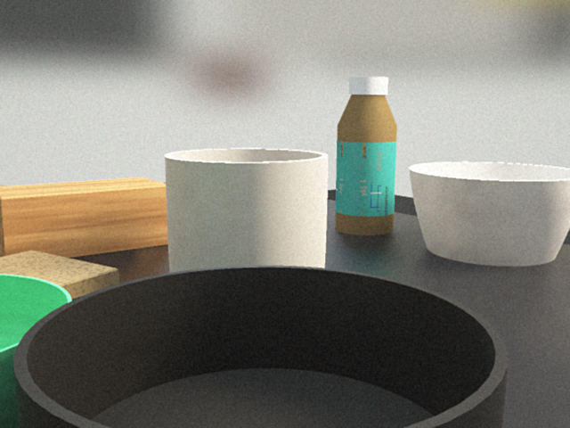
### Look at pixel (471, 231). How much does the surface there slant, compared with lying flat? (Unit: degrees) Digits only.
73

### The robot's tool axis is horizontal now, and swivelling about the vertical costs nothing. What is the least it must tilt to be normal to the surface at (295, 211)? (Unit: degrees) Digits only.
0

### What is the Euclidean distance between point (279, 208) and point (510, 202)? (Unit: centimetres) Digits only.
15

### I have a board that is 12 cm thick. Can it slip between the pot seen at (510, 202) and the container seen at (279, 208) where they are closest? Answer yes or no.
No

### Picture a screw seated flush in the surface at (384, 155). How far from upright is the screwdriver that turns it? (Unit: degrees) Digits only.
90

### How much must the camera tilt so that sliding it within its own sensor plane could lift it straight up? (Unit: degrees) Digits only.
10

